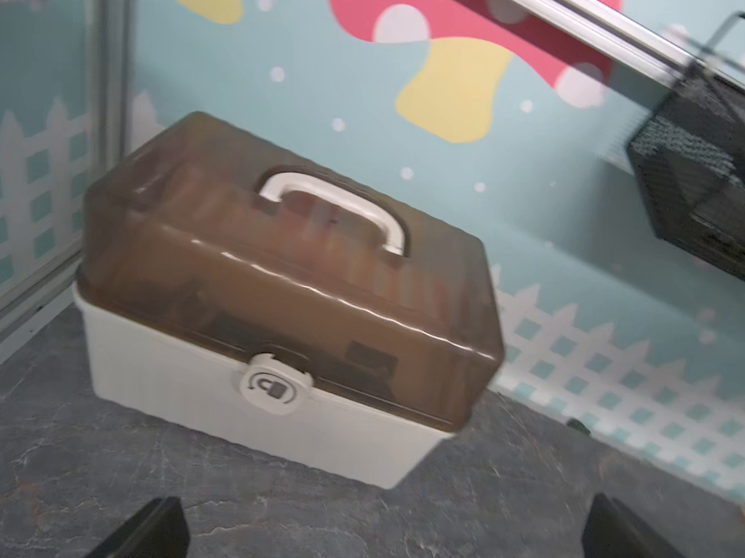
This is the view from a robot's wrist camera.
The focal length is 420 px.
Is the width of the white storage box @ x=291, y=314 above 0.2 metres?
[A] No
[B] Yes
[B]
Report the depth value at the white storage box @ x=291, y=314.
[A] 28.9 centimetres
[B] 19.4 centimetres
[A]
